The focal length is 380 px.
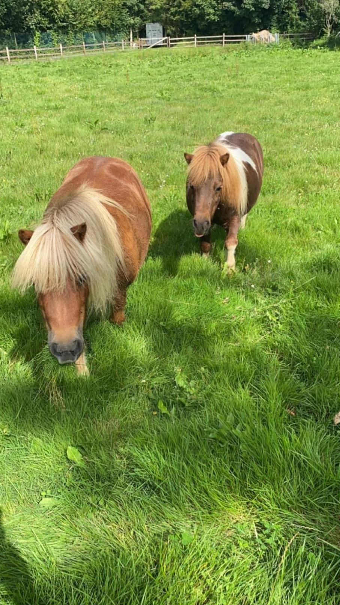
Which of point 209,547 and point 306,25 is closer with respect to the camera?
point 209,547

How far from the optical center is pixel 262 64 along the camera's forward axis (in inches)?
864

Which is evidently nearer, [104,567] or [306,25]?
[104,567]

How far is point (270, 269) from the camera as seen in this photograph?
4.16 meters

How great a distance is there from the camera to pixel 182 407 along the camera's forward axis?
2.58 metres

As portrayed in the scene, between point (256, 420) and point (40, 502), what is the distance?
4.32 ft

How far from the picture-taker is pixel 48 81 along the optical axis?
58.6 feet

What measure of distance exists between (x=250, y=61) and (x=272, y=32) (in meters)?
27.5

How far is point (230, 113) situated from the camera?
11.0 meters

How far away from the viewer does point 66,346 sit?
2.24 m

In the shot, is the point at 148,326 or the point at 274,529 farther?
the point at 148,326

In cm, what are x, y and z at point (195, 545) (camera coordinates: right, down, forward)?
(12, 113, 173)

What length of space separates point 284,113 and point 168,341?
1008cm

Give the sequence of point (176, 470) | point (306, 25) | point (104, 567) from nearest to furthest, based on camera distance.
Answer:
point (104, 567)
point (176, 470)
point (306, 25)

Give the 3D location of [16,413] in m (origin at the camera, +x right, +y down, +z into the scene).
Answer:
(-1.04, 0.75, 2.54)

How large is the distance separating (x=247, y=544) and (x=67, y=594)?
82 cm

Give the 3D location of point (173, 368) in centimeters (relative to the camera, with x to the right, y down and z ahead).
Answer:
(3, 51, 291)

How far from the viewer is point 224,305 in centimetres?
367

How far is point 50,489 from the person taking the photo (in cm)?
210

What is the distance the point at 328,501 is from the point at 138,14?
71.6m

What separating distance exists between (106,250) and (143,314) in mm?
962

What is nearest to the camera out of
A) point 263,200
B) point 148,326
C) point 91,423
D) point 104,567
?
point 104,567

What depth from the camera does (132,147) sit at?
829 cm
